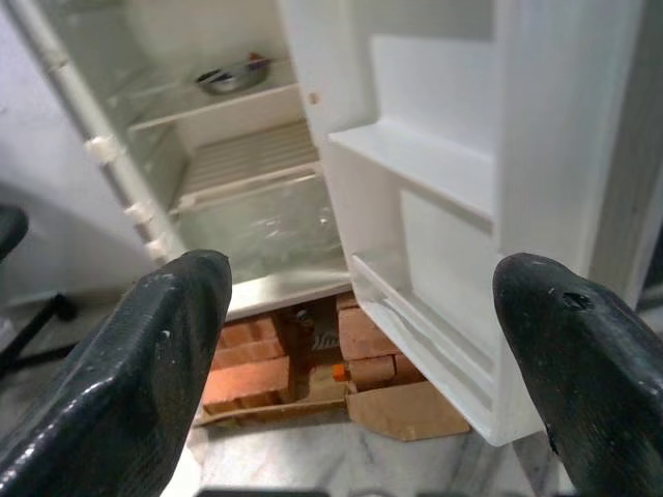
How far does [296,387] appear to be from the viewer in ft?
3.222

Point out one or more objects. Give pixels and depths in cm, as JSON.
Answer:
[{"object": "door racks", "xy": [414, 167], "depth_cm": 46.4}]

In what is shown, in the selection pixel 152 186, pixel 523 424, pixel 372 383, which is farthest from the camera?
pixel 372 383

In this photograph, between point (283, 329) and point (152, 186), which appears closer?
point (152, 186)

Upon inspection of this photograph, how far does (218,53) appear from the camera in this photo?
90.1cm

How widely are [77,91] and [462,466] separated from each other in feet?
2.974

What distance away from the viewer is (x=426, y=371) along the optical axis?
0.627 metres

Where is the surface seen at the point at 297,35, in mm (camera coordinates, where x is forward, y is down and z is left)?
(497, -255, 41)

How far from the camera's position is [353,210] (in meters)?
0.640

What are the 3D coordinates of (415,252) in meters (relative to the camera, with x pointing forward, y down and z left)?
(0.631, 0.003, -0.124)

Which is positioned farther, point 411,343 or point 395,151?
point 411,343

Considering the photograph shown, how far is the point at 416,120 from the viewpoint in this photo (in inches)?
20.30

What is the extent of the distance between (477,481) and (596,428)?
2.721 feet

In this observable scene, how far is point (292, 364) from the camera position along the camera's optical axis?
39.40 inches

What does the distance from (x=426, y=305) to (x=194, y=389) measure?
62.6 centimetres

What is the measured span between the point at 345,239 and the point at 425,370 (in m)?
0.235

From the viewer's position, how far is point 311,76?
0.530 metres

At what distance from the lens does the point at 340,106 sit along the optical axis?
1.798 feet
